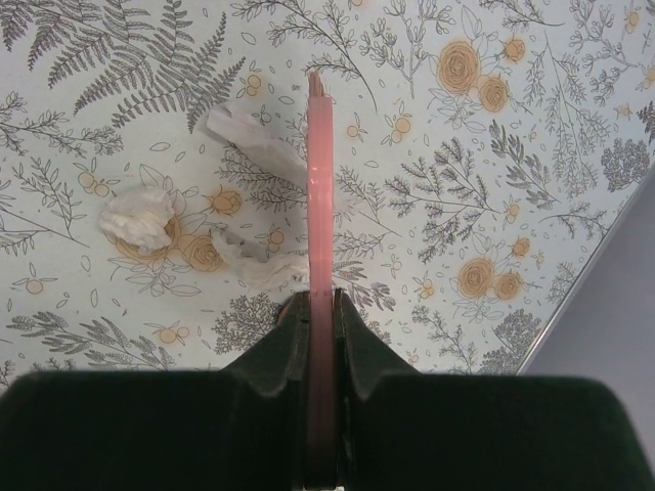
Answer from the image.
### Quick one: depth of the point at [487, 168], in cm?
The point at [487, 168] appears at a camera distance of 34.6 cm.

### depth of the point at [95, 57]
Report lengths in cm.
The image puts the point at [95, 57] at a depth of 23.8 cm.

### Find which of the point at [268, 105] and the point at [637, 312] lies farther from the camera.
Depth comparison of the point at [268, 105] and the point at [637, 312]: the farther is the point at [637, 312].

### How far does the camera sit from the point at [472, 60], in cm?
The camera's distance to the point at [472, 60] comes out to 31.8 cm.

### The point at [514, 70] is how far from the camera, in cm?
Looking through the camera, the point at [514, 70] is about 33.3 cm away.

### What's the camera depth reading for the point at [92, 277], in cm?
From where the picture was taken, the point at [92, 277] is about 26.6 cm away.

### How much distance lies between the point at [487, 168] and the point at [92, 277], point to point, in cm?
The straight-line distance between the point at [487, 168] and the point at [92, 277] is 31.8 cm.

